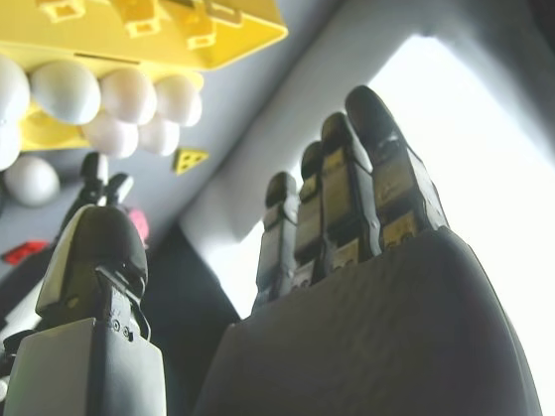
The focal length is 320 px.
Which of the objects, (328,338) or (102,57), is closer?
(328,338)

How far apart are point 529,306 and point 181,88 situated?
15.92 inches

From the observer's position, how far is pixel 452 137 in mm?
307

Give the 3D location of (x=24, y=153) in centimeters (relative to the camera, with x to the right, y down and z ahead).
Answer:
(-21.2, -4.6, 27.3)

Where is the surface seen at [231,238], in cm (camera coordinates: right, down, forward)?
(-7.6, 5.2, 53.6)

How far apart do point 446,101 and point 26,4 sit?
312 mm

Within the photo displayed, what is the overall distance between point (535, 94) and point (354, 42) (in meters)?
0.168

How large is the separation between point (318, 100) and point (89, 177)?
25.0 cm

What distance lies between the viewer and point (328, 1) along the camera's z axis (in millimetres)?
324

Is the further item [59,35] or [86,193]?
[86,193]

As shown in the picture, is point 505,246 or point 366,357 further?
point 505,246

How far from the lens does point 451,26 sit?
10.62 inches

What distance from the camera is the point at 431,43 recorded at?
0.283 m

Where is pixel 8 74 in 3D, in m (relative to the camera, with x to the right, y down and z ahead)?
(-0.144, -0.071, 0.175)

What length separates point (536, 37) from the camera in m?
0.273

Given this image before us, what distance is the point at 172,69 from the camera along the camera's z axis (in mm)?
258

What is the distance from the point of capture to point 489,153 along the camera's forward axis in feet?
0.963

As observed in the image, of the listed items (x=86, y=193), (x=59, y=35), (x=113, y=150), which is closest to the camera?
(x=59, y=35)

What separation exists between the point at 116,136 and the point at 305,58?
0.230 meters

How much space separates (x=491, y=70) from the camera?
26.7 centimetres

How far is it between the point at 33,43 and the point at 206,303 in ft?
1.718

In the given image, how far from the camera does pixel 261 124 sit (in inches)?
17.21

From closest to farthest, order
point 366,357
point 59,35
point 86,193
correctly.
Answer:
point 366,357
point 59,35
point 86,193
